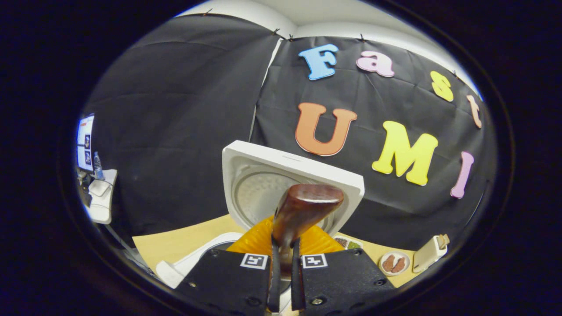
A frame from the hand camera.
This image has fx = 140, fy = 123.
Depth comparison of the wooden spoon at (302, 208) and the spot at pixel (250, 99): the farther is the spot at pixel (250, 99).
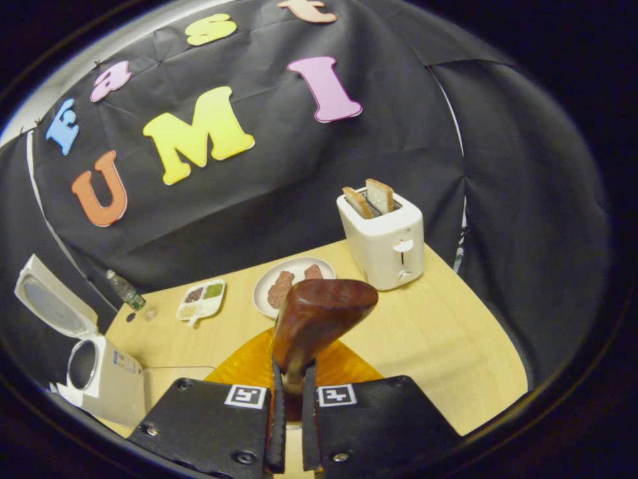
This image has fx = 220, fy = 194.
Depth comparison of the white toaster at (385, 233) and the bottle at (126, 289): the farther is the bottle.
